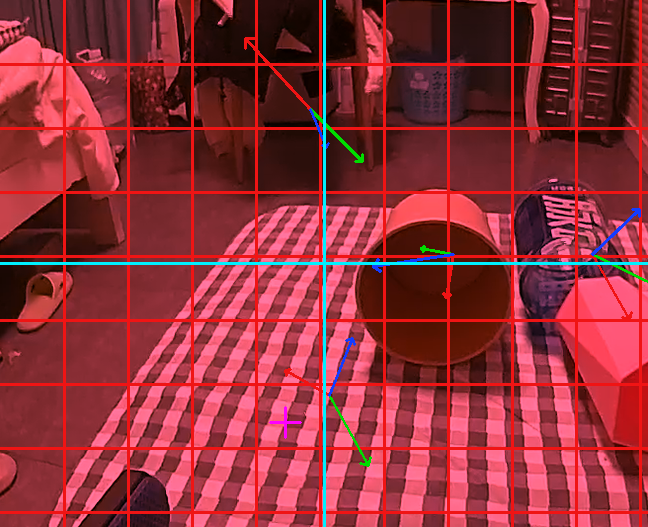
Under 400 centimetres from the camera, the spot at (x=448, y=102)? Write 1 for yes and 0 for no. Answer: 1
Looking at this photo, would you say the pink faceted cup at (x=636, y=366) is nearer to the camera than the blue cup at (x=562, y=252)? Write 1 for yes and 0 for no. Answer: 1
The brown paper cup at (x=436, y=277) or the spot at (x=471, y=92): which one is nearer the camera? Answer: the brown paper cup at (x=436, y=277)
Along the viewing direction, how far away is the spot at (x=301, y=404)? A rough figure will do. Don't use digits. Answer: thirty-two centimetres
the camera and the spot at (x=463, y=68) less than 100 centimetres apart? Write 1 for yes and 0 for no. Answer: 0
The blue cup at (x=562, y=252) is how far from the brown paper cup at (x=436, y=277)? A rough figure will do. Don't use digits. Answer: nine centimetres
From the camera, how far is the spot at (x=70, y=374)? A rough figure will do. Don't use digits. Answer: one hundred twenty-two centimetres
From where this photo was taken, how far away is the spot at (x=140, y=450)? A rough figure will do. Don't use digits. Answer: thirty centimetres
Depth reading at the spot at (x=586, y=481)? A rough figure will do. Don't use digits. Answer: twenty-five centimetres
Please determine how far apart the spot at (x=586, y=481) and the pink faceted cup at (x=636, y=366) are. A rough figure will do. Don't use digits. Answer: six centimetres
